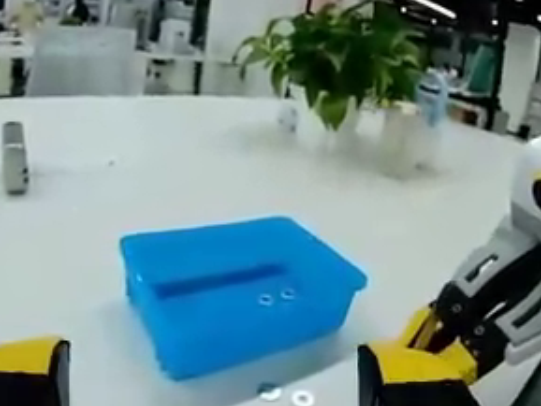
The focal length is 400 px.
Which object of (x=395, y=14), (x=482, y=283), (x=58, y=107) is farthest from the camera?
(x=58, y=107)

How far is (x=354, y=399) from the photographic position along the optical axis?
0.25 m

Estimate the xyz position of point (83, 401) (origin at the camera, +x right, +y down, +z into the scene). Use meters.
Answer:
(-0.112, 0.131, 0.208)

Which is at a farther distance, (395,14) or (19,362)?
(395,14)

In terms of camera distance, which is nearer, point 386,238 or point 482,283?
point 482,283

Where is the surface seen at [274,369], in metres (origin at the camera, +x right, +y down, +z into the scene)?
(0.006, 0.123, 0.273)

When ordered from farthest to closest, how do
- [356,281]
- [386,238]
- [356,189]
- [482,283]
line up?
[356,189], [386,238], [356,281], [482,283]

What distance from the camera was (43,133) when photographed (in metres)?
0.66

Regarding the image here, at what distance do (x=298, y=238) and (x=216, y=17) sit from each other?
11.444ft

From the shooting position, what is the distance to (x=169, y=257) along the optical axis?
0.33 m

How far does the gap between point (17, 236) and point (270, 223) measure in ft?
0.86

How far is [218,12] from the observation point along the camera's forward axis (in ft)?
10.82

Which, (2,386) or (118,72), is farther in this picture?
(118,72)

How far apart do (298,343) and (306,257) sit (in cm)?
9.0

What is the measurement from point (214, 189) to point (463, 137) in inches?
43.02

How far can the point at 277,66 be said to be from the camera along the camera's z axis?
0.79 m

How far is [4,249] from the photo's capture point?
0.32 metres

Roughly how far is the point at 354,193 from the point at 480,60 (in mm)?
1348

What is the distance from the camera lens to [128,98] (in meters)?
1.05

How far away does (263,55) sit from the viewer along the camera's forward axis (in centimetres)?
77.2

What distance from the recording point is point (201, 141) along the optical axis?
769 mm

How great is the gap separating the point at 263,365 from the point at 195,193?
306 mm

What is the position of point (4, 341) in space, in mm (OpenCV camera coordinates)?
(-187, 109, 228)
